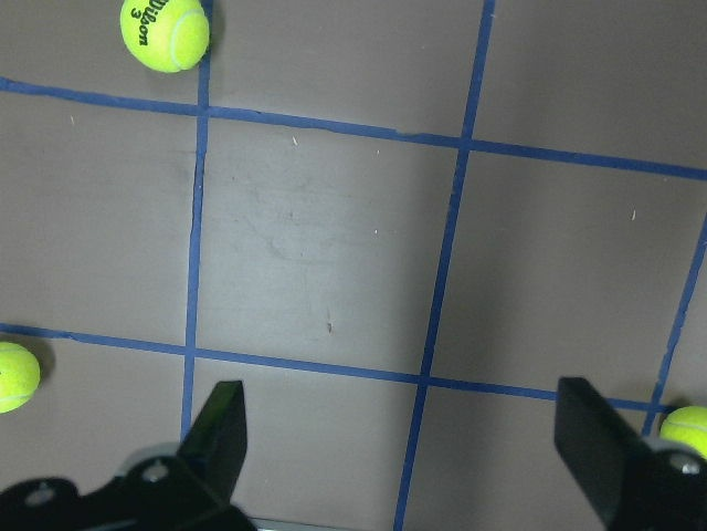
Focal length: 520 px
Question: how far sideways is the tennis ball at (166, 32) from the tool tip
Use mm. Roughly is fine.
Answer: Left by 165 mm

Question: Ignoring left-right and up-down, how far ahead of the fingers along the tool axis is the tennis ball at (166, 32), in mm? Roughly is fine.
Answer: 263 mm

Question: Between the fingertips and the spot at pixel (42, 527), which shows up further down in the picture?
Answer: The spot at pixel (42, 527)

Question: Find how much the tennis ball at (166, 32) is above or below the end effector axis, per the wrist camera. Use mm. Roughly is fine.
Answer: Up by 161 mm

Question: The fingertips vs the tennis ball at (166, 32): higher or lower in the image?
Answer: Lower

